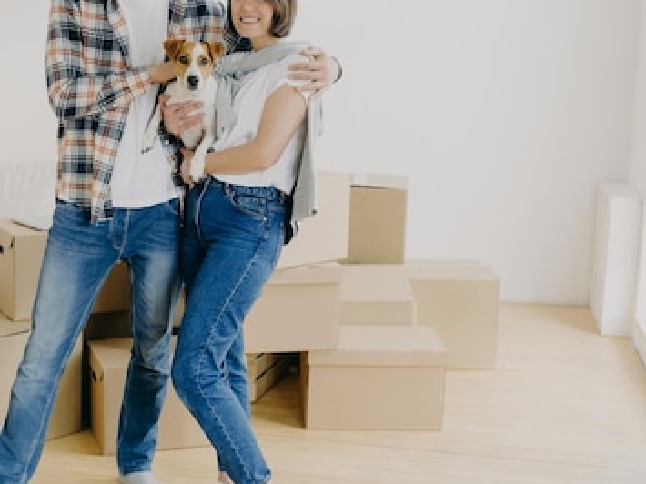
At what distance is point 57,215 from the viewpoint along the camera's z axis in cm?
288

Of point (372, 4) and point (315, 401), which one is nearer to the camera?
point (315, 401)

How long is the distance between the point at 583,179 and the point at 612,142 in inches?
9.0

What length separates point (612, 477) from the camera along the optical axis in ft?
11.5

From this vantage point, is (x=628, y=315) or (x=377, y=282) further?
(x=628, y=315)

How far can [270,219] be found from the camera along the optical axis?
2778 mm

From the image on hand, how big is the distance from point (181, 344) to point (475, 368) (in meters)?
2.08

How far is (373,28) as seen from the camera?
5.63 meters

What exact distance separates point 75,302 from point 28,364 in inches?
8.2

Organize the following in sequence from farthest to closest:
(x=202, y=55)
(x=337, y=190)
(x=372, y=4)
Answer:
(x=372, y=4), (x=337, y=190), (x=202, y=55)

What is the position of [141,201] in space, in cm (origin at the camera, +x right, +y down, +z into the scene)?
(-47, -10, 285)

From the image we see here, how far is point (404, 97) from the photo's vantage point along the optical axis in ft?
18.6

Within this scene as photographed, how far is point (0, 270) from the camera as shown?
3.55 metres

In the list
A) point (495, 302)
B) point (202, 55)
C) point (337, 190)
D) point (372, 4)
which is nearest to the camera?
point (202, 55)

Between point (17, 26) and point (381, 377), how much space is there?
3.20 metres

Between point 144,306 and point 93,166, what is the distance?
41cm

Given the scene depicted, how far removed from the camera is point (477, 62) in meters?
5.60

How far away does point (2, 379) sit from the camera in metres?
3.42

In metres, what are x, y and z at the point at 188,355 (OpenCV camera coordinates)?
(-0.33, 0.28, 2.71)

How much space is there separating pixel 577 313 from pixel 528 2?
1.55 m

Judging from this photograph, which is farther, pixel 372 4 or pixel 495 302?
pixel 372 4

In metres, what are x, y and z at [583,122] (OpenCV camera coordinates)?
(1.29, -0.59, 5.60)

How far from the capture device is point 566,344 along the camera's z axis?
16.2 feet
